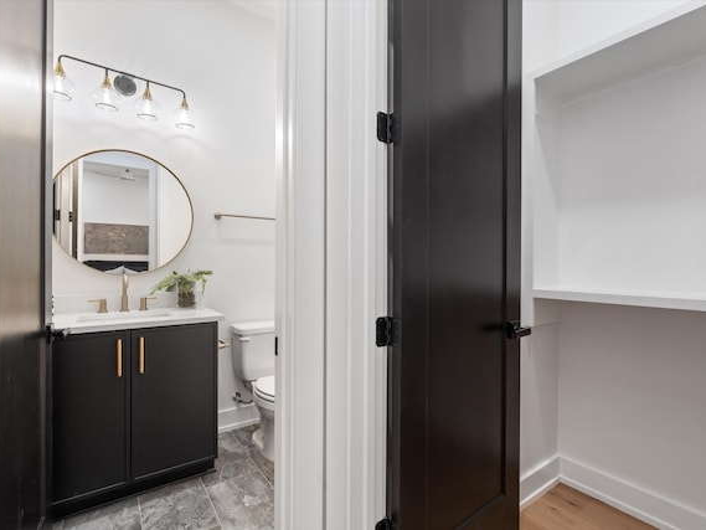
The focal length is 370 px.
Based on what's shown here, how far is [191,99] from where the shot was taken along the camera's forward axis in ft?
7.78

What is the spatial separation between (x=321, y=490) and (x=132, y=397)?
3.78 feet

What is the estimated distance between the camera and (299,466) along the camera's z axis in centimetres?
109

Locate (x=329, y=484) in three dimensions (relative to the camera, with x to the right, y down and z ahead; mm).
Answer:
(-71, 648, 1080)

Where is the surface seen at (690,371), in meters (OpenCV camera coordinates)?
(1.40, 0.44, 1.56)

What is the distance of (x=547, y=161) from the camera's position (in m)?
1.85

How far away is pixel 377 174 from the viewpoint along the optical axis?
105 cm

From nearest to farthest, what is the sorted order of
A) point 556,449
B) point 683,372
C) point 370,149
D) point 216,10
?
point 370,149 → point 683,372 → point 556,449 → point 216,10

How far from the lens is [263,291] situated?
2.66 meters

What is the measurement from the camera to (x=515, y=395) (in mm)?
1523

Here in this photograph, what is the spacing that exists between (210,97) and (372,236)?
2.02 meters

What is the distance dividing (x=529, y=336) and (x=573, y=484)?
82 centimetres

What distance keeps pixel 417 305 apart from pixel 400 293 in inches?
3.2

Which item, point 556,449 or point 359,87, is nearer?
point 359,87

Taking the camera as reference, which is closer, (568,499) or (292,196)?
(292,196)

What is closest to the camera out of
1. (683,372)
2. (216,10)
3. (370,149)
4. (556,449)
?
(370,149)

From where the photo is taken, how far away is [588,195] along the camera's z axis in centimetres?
183

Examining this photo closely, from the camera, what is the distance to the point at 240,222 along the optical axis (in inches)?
101

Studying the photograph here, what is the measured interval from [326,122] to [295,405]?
850 mm

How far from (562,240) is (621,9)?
107 cm

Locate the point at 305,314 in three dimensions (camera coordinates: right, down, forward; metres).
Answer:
(-0.14, 0.15, 1.09)

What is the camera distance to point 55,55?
195cm
